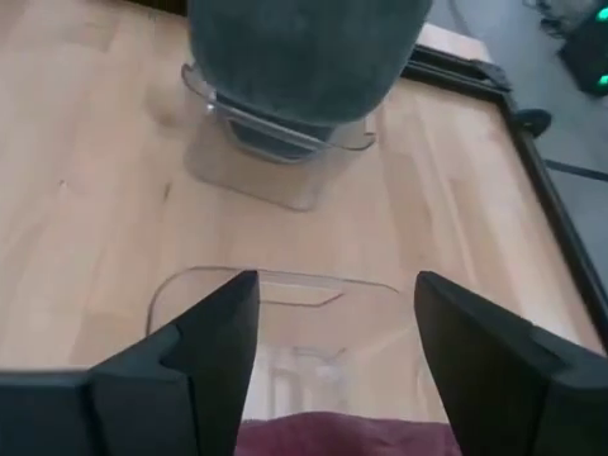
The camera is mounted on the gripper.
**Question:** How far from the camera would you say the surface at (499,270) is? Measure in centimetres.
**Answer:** 46.8

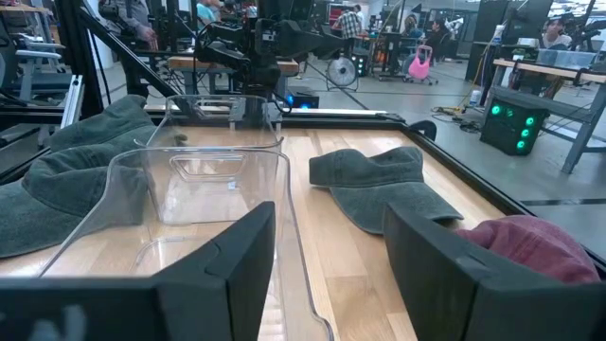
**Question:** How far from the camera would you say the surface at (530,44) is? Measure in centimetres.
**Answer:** 319.1

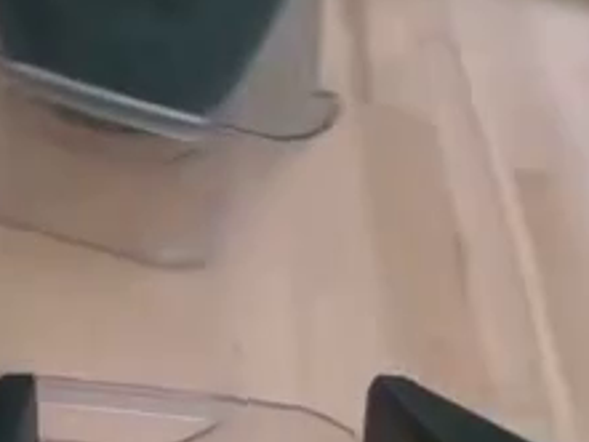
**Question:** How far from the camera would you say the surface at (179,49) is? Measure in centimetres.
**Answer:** 32.0

